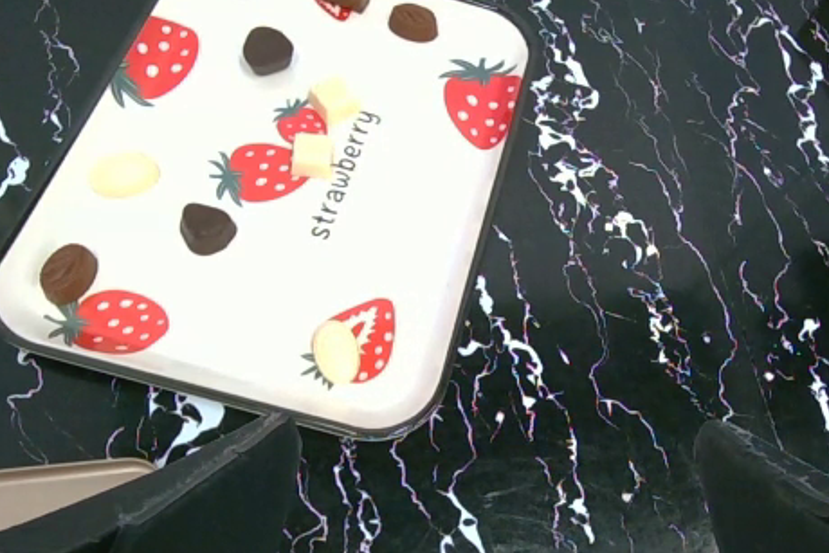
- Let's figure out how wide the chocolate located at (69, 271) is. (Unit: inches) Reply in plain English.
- The chocolate located at (69, 271) measures 1.3 in across.
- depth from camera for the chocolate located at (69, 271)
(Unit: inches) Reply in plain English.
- Relative to the camera, the chocolate located at (69, 271) sits at a depth of 15.8 in.
